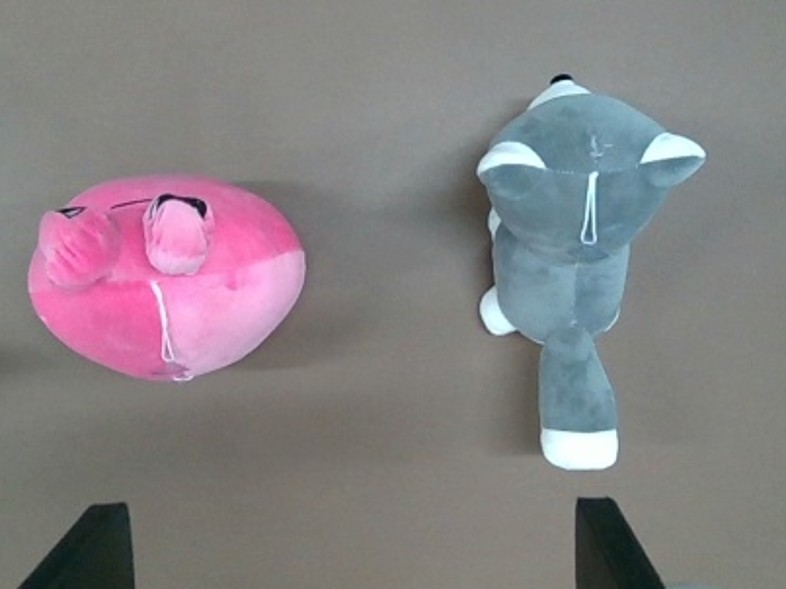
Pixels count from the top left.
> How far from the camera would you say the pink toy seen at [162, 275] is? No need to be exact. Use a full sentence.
The estimated depth of the pink toy seen at [162, 275] from the camera is 47 cm.
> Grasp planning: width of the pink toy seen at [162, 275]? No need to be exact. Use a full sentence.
The pink toy seen at [162, 275] measures 18 cm across.
